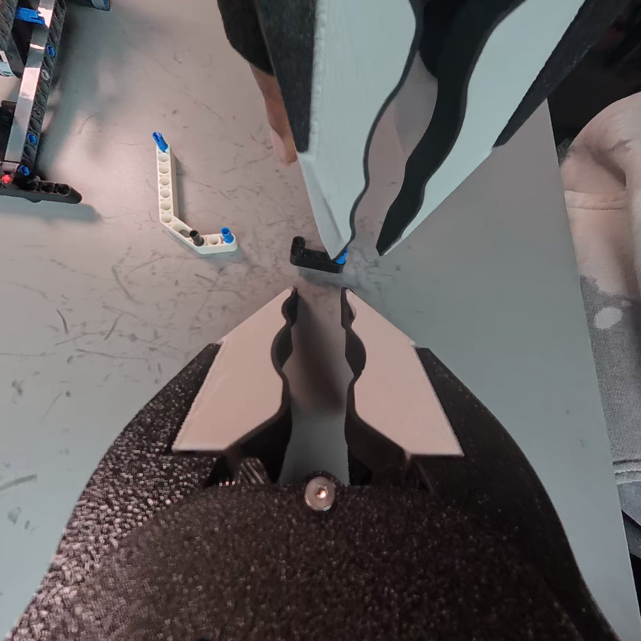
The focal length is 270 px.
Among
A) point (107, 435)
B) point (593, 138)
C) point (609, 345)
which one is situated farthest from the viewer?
point (593, 138)

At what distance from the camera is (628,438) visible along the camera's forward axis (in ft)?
0.54

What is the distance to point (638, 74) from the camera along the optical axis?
0.29m

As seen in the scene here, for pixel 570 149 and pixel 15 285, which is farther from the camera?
pixel 570 149

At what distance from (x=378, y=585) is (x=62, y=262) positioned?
19.6cm

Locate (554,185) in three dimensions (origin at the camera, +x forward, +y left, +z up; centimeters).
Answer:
(19.2, -16.7, 9.7)

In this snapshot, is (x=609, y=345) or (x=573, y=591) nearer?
(x=573, y=591)

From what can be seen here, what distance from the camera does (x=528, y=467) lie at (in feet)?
0.20

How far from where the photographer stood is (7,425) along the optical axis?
0.13m

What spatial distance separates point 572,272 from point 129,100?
30.9 cm

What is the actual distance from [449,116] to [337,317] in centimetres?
9.9

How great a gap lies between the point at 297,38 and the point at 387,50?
2.2 centimetres

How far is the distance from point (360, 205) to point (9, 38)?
20.0 centimetres

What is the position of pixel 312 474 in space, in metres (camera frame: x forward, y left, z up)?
(0.132, 0.004, -0.076)

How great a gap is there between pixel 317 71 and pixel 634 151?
0.719 ft

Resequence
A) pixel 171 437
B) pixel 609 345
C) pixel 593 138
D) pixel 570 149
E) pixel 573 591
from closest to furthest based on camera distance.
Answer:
pixel 573 591 → pixel 171 437 → pixel 609 345 → pixel 593 138 → pixel 570 149

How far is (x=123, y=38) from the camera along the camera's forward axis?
18.4 cm

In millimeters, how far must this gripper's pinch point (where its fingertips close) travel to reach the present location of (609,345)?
171

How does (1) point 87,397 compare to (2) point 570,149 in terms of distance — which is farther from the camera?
(2) point 570,149

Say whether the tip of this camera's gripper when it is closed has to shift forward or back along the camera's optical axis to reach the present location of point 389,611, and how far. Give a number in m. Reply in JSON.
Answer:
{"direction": "back", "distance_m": 0.114}

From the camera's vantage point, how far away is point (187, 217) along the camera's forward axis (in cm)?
16.0

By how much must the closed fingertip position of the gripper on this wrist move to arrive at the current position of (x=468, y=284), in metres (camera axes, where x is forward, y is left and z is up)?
(0.015, -0.092, 0.008)

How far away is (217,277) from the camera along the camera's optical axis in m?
0.15

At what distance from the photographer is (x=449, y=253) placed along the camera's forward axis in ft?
0.56

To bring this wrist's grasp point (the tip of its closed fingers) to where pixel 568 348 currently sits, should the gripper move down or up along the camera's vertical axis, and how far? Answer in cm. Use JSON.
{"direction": "down", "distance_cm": 3.1}

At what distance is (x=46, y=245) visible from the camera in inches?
5.80

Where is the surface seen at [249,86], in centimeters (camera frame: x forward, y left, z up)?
(18.6, 4.9, 16.2)
